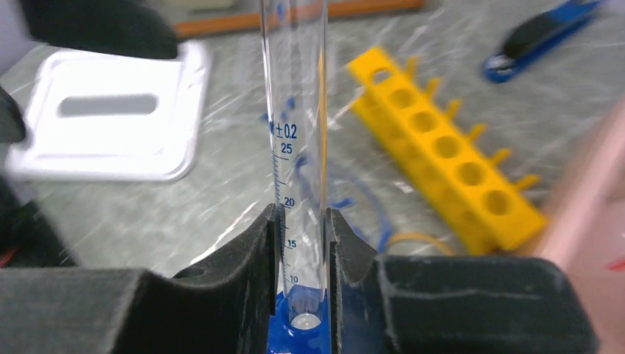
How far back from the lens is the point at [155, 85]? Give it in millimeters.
463 mm.
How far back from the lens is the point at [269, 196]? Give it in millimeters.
399 mm.
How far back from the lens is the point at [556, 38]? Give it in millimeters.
379 mm.
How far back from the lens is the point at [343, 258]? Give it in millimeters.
85 mm.
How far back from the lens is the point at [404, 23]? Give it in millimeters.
444 mm.
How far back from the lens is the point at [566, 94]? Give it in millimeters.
378 mm.
